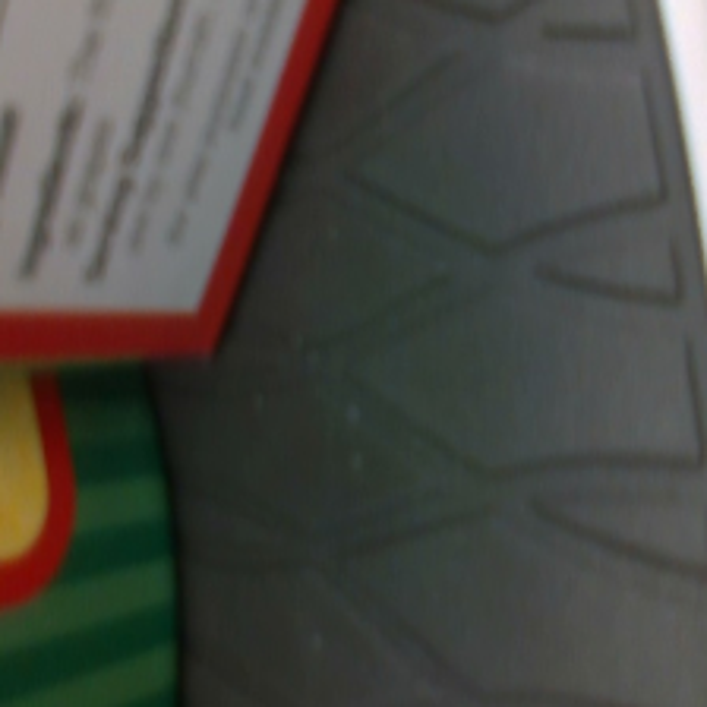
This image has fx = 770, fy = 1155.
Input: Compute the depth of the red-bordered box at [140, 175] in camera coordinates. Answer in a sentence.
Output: Along the camera's viewing axis, the red-bordered box at [140, 175] is 52 millimeters out.
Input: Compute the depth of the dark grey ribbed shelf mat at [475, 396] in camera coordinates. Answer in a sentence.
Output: Along the camera's viewing axis, the dark grey ribbed shelf mat at [475, 396] is 53 millimeters out.
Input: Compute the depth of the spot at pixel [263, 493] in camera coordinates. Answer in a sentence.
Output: Along the camera's viewing axis, the spot at pixel [263, 493] is 64 millimeters out.
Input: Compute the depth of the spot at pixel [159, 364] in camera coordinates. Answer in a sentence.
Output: Along the camera's viewing axis, the spot at pixel [159, 364] is 71 millimeters out.
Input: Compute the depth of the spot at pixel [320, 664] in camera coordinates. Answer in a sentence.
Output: Along the camera's viewing axis, the spot at pixel [320, 664] is 61 millimeters out.
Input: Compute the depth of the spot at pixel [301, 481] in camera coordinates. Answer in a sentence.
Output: Along the camera's viewing axis, the spot at pixel [301, 481] is 62 millimeters out.
